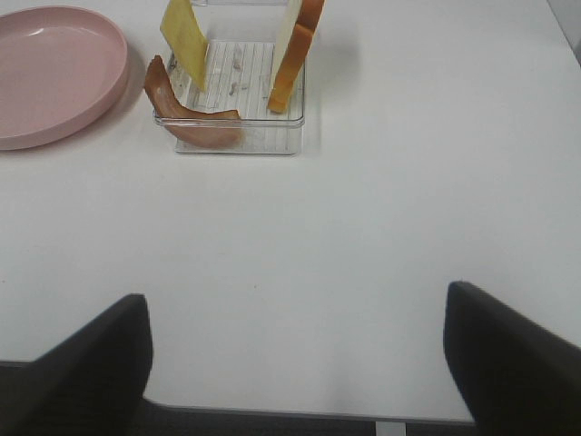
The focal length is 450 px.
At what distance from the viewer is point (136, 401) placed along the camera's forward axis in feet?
0.358

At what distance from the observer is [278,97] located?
44.4 cm

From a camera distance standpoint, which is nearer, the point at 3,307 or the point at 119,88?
the point at 3,307

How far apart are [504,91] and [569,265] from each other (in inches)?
7.89

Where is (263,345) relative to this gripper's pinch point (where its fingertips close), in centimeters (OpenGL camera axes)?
(-2.0, -7.3, -20.8)

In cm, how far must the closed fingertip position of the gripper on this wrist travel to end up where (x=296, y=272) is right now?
24.2

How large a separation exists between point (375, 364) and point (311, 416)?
0.184 feet

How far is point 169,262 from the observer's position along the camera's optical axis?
0.368m

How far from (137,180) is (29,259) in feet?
0.353

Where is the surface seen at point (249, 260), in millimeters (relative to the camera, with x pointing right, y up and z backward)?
(-34, -48, -368)

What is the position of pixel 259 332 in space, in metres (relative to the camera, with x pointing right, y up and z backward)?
(-0.023, -0.097, -0.334)

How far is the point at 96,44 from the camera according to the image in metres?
0.516

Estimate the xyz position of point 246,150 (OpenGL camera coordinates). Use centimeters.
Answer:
(-4.2, 4.8, -42.9)

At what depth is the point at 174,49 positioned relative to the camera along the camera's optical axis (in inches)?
17.07

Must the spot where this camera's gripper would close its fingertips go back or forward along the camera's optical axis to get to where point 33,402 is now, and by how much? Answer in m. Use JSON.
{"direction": "back", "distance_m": 0.049}

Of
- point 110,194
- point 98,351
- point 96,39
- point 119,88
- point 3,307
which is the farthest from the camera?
point 96,39

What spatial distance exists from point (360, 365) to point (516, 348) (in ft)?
0.815

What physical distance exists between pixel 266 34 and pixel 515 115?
28.7 cm

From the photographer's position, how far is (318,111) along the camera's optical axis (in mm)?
463

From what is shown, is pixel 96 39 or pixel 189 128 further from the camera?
pixel 96 39

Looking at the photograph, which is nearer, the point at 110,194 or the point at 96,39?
the point at 110,194

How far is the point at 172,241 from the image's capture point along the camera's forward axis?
1.243 ft

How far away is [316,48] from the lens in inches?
20.47

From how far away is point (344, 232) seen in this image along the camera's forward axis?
1.249 ft

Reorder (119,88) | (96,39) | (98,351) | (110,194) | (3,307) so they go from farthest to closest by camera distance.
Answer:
(96,39) > (119,88) > (110,194) > (3,307) > (98,351)

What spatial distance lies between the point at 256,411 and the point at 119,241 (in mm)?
177

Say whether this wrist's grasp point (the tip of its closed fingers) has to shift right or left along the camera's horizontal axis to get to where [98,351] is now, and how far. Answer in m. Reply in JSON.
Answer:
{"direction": "left", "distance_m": 0.038}
